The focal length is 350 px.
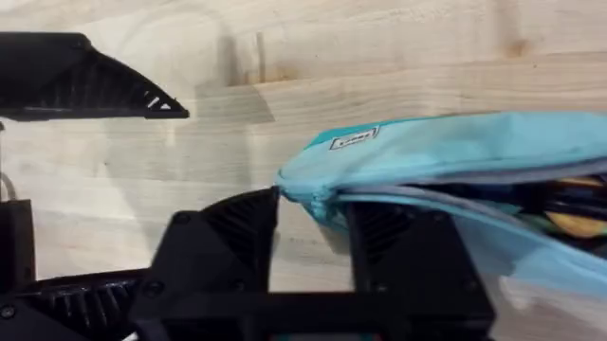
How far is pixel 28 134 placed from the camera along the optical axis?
1.556 feet

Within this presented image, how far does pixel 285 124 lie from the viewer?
0.305 meters

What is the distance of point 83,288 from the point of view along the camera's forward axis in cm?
19.3

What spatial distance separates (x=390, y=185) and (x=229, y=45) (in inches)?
8.67

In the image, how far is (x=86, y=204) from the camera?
42.6 cm

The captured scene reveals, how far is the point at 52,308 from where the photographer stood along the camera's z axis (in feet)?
0.603

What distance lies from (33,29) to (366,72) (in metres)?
0.467

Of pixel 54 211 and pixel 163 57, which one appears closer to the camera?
pixel 163 57

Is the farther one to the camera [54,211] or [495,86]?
[54,211]

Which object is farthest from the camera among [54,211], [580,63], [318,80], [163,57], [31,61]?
[54,211]

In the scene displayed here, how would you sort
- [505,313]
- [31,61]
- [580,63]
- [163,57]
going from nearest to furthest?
[31,61] < [580,63] < [505,313] < [163,57]

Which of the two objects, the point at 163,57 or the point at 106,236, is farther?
the point at 106,236

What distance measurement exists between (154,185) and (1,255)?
0.616 ft

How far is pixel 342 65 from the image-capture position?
281 mm

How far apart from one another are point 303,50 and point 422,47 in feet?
0.319

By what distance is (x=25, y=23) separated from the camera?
1.546 feet

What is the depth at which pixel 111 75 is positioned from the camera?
0.646ft

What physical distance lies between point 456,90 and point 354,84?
0.076 metres

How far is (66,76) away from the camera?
18.8 cm

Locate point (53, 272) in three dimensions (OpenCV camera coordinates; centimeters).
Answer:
(-33.6, 14.2, 45.8)

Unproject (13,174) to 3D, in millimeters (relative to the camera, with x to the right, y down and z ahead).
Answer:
(-417, 13, 492)

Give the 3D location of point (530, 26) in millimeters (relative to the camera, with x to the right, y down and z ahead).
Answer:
(146, -91, 227)

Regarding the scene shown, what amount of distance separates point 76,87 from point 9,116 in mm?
38
